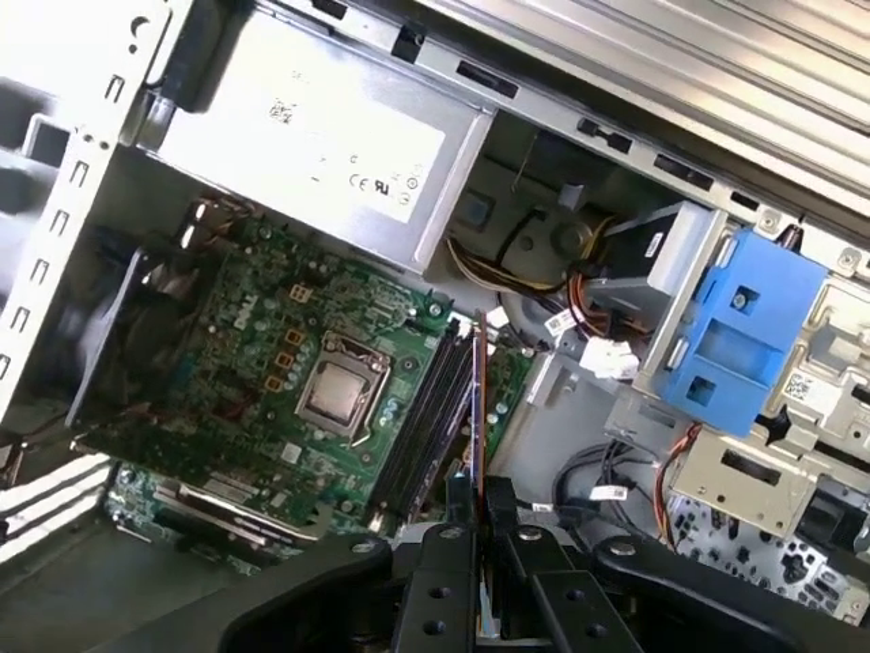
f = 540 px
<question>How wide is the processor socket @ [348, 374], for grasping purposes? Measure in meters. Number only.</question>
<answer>0.049</answer>
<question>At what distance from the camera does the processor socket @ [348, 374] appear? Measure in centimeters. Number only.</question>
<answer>38.1</answer>
